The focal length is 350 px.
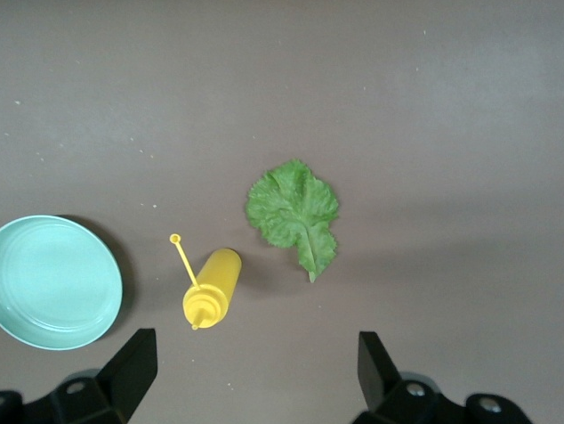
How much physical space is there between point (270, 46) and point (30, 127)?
1.128 ft

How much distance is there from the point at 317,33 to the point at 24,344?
2.039 ft

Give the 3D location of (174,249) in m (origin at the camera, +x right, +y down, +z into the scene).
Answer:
(-0.154, 0.055, 0.496)

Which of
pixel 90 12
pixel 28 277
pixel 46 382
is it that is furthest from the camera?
pixel 46 382

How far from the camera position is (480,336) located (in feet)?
1.70

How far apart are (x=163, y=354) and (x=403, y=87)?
520 mm

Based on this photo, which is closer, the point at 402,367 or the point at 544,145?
the point at 544,145

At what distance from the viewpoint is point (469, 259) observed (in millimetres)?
497

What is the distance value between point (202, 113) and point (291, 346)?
0.36 metres

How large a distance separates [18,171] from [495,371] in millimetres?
765

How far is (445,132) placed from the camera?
18.36 inches

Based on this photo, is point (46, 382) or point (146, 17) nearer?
point (146, 17)

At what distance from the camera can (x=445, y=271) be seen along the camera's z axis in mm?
500

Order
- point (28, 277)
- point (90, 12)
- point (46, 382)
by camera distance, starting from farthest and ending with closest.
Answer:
point (46, 382) > point (28, 277) > point (90, 12)

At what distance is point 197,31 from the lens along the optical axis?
44.5 centimetres

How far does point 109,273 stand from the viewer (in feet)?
1.62

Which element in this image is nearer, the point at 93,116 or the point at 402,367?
the point at 93,116

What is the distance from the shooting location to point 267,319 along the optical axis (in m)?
0.51

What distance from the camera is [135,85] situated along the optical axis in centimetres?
45.7

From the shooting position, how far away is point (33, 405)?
4.14 inches

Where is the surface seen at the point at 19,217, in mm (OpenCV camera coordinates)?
(-376, 8, 488)

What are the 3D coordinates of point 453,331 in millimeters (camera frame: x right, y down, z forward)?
(260, 182, 516)

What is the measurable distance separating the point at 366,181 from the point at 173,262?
0.980ft
